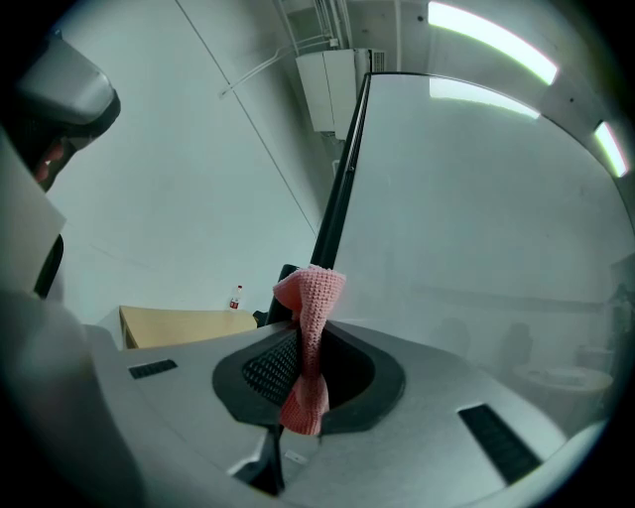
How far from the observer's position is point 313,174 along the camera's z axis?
2.20 m

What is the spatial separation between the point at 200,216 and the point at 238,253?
1.394 feet

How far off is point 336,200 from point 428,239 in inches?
3.81

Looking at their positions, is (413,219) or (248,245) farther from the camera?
(248,245)

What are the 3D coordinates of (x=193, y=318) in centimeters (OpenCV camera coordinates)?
(-69.4, 38.9, 67.5)

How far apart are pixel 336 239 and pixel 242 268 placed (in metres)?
1.22

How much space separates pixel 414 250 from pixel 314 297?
9.9cm

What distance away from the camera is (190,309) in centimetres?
74.7

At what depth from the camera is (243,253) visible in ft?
3.82

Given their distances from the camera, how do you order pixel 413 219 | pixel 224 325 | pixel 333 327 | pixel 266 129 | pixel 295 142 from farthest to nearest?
pixel 295 142
pixel 266 129
pixel 224 325
pixel 413 219
pixel 333 327

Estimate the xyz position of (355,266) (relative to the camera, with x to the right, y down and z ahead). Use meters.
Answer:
(0.033, 0.013, 0.122)

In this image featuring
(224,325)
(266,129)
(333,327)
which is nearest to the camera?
(333,327)

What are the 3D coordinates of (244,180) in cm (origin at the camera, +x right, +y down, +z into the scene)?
(-54.0, -53.3, 101.6)

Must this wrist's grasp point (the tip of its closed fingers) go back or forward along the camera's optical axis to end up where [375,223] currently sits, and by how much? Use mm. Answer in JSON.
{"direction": "forward", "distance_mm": 22}

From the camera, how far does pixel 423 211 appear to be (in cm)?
13.0

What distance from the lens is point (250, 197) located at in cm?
112.0

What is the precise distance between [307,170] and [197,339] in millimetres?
2166

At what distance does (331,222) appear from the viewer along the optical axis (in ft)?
0.46

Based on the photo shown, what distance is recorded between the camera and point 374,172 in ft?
0.48

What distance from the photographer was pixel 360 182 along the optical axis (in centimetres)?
14.7

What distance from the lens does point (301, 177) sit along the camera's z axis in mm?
1856

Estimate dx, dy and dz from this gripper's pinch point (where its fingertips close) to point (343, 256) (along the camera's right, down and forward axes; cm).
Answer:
(3.1, -4.8, 2.2)

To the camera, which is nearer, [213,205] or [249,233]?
[213,205]

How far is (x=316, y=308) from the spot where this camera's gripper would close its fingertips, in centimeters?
2.0

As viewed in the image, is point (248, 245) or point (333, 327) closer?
point (333, 327)

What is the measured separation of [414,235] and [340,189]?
0.09 m

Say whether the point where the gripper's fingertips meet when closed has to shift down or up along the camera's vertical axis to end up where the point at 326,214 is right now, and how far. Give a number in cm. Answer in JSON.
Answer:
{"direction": "up", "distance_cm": 8.9}
